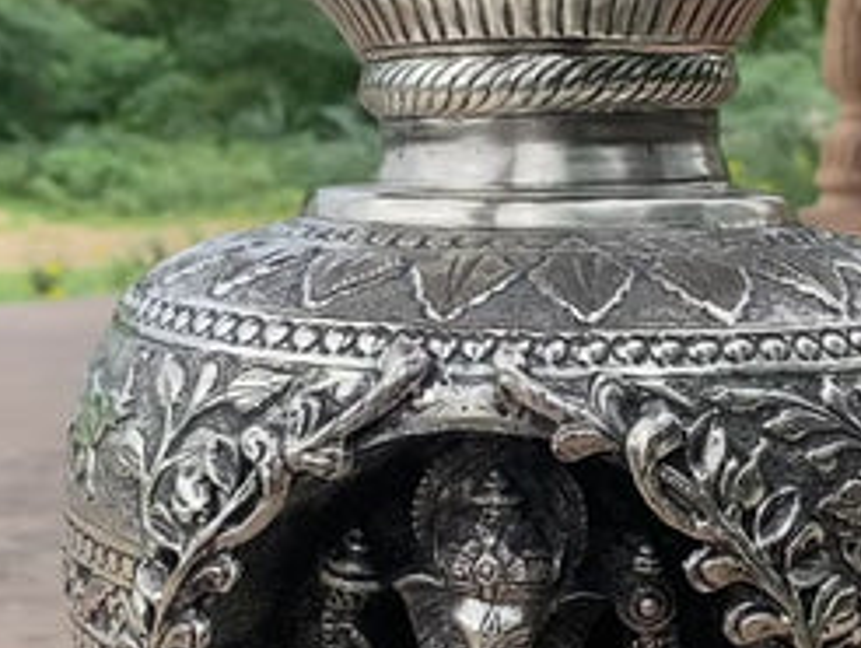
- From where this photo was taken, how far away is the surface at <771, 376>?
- 22.8 inches.
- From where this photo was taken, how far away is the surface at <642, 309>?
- 22.9 inches.
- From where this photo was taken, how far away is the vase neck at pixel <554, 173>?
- 24.4 inches.
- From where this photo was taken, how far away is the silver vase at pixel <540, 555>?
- 23.1 inches.
